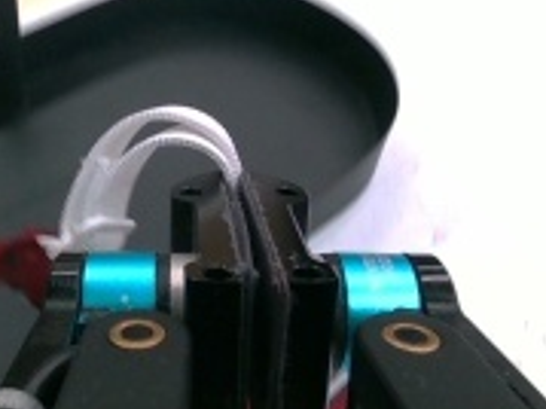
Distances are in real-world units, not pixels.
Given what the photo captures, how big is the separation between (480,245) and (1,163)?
209 millimetres

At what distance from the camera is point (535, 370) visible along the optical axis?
258 mm

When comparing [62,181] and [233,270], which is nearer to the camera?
[233,270]

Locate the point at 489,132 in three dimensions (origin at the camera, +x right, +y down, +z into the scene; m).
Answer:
(0.103, -0.035, 0.343)

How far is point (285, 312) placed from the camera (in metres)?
0.079

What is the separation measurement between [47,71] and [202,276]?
26.3 cm

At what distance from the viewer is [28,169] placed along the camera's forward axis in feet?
0.917

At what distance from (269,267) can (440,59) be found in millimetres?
321

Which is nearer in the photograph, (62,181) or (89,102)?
(62,181)

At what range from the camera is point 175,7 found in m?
0.344

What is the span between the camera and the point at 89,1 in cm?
31.3

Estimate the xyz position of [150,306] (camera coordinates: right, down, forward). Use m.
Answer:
(-0.015, 0.013, 0.081)

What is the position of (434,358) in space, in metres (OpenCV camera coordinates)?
(0.016, 0.016, 0.070)

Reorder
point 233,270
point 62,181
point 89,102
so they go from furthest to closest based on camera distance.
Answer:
point 89,102 → point 62,181 → point 233,270

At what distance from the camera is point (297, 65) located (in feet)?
1.148

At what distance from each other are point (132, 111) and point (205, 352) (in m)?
0.250

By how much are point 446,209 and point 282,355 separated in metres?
0.236

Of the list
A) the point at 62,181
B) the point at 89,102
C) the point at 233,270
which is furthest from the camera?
the point at 89,102

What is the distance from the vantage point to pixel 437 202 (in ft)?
1.005

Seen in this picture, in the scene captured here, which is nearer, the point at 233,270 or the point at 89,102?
the point at 233,270

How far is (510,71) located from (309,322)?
0.333 m

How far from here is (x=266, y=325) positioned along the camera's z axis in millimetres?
81

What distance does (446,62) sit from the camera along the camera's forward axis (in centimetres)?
37.6
